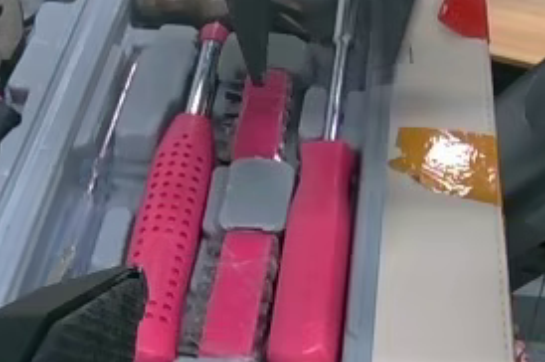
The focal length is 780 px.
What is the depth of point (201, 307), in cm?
24.9
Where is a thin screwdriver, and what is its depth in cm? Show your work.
Location: (168, 223)
Endpoints: (145, 188), (206, 200)
Apparent size = sqrt((206 - 145)^2 + (200 - 188)^2) = 62 px
Real size ≈ 2.1 cm
Depth = focal length * real size / apparent size = 780 * 2.1 / 62 = 26.4 cm
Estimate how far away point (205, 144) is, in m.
0.28
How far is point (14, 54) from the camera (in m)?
0.31
